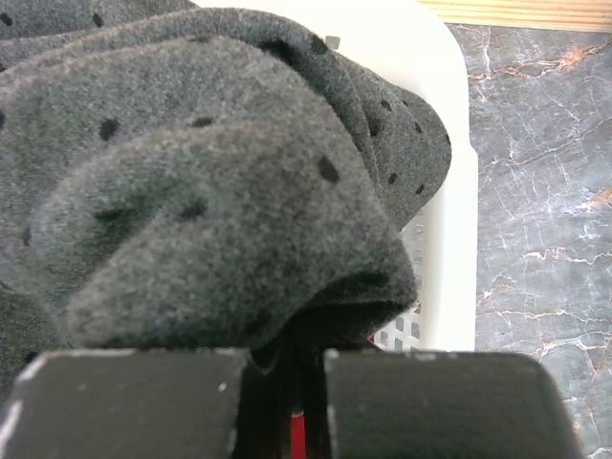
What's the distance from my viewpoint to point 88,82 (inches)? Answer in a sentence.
From where the picture was taken, point 88,82 is about 2.7 inches away.
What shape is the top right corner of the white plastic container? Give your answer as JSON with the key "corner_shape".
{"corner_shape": "rounded"}
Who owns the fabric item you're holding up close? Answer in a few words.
I can't tell from the photo.
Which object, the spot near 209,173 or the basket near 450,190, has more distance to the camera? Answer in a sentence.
In terms of distance to the camera, between the spot near 209,173 and the basket near 450,190 the larger belongs to the basket.
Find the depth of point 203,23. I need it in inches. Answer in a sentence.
The camera's distance to point 203,23 comes out to 3.1 inches.
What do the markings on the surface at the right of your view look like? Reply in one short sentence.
It has a marble-like look, with thin pale and rusty veins running across grey.
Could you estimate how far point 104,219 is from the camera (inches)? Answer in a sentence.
Point 104,219 is at a depth of 2.5 inches.
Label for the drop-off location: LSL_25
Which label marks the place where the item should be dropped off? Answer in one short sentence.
The drop-off location is labelled LSL_25.
